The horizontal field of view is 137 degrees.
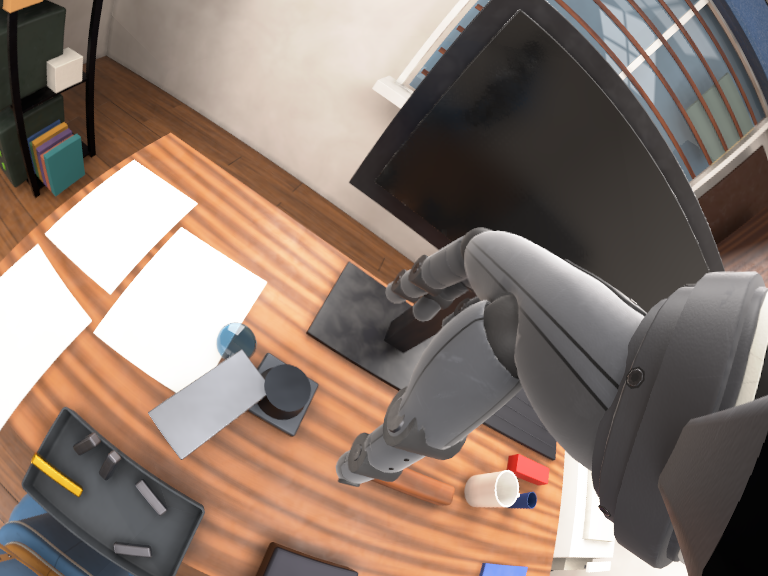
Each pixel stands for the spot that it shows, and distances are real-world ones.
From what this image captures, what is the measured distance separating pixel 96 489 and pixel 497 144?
73.3 cm

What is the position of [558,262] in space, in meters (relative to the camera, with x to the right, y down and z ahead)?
(0.051, -0.007, 0.084)

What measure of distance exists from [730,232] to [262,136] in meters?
2.830

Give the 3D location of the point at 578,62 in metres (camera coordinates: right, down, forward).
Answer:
(0.213, -0.247, 0.246)

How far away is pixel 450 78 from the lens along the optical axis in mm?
311

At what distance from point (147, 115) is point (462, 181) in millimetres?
2169

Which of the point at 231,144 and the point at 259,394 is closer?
the point at 259,394

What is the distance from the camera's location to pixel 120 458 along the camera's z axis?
0.292 meters

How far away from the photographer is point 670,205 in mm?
301

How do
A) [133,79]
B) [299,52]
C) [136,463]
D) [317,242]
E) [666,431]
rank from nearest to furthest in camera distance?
[666,431] < [136,463] < [317,242] < [299,52] < [133,79]

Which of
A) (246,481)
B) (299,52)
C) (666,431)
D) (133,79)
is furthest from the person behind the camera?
(133,79)

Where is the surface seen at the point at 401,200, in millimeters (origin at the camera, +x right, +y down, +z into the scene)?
(25, -124, 445)

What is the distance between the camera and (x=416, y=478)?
526 millimetres

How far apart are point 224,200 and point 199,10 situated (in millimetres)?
1720

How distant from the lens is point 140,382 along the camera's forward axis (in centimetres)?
39.5

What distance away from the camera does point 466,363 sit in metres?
0.084

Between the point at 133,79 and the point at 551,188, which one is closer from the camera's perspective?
the point at 551,188

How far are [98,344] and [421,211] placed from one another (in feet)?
1.850

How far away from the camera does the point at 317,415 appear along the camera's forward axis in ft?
1.774

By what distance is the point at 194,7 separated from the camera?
1.166 m

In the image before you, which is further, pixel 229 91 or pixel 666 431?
pixel 229 91

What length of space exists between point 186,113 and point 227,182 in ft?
5.366

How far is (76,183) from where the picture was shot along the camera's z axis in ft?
3.404
